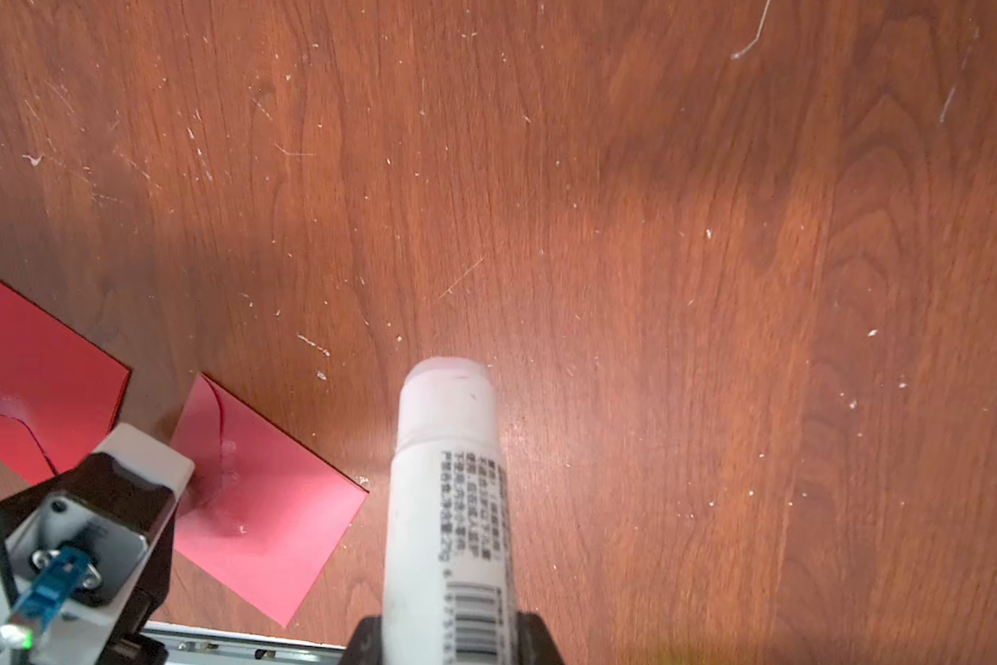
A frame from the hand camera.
Is the red envelope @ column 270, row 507 inside a full-height crop that spans from the image's right edge to the gripper?
No.
A card covers exactly one half of the image, left or right. Which half must it be if the red envelope is hidden?
Left.
